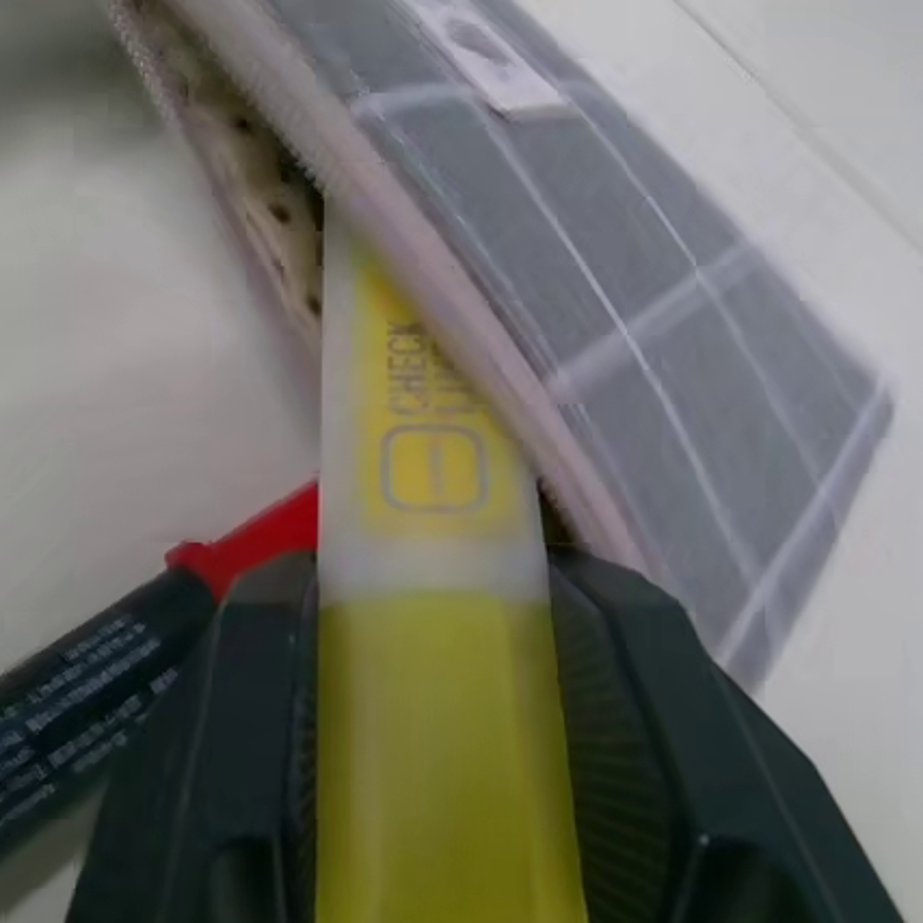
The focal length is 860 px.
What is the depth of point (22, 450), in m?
0.125
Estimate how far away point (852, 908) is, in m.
0.056
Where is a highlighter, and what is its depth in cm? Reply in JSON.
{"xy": [431, 703], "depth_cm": 8.1}
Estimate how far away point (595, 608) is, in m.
0.077
